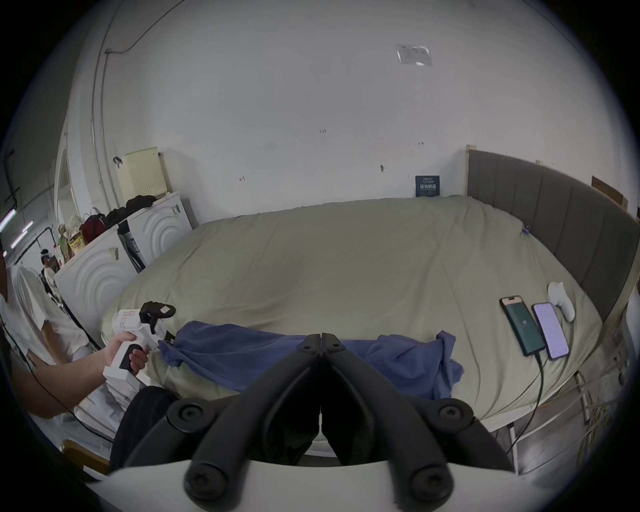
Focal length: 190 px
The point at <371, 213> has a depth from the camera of 89 centimetres.
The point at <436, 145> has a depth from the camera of 93 centimetres.
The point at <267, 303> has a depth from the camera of 47 centimetres.
